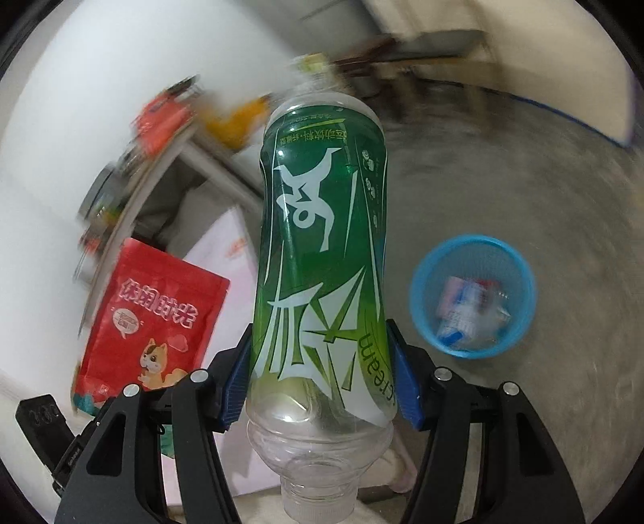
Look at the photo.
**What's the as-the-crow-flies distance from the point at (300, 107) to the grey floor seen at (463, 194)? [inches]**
32.7 in.

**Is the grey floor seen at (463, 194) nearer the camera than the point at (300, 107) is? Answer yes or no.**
No.

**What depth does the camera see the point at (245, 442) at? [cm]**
24.0 cm.

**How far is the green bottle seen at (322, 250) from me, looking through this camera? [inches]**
3.7 in.

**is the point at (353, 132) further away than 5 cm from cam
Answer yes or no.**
Yes.

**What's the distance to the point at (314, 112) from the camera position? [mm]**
105 mm.

